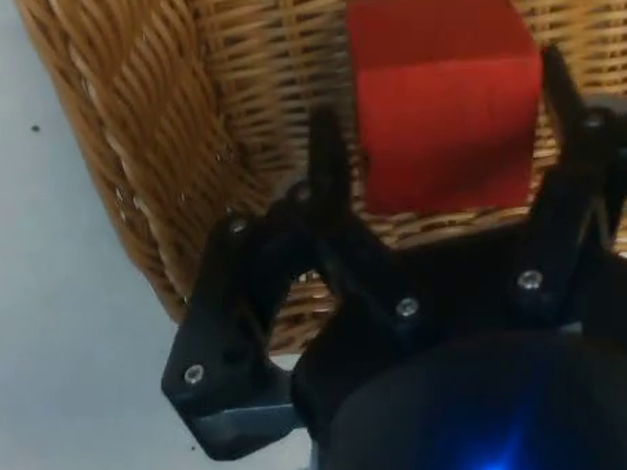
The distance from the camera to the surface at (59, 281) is 34.9 cm.
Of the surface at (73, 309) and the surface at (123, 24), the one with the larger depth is the surface at (73, 309).
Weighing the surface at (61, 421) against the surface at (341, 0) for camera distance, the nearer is the surface at (341, 0).
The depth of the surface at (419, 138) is 23.2 cm.
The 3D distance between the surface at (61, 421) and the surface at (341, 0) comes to 24.6 cm.
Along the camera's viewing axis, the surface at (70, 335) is 36.7 cm out.
